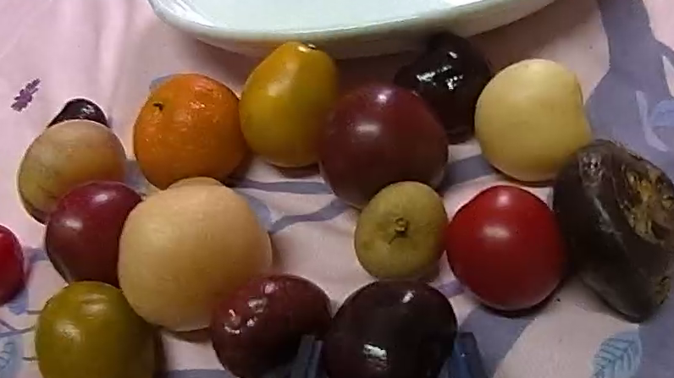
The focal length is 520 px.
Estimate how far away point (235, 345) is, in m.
0.123
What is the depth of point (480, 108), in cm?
16.0
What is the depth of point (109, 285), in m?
0.138
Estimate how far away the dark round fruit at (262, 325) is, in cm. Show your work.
True size ~ 3.1 cm
Edge pixels: (221, 362), (312, 283)
Apparent size = sqrt((312 - 221)**2 + (362 - 283)**2) = 121 px
Depth = focal length * true size / apparent size = 520 * 3.1 / 121 = 13.3 cm
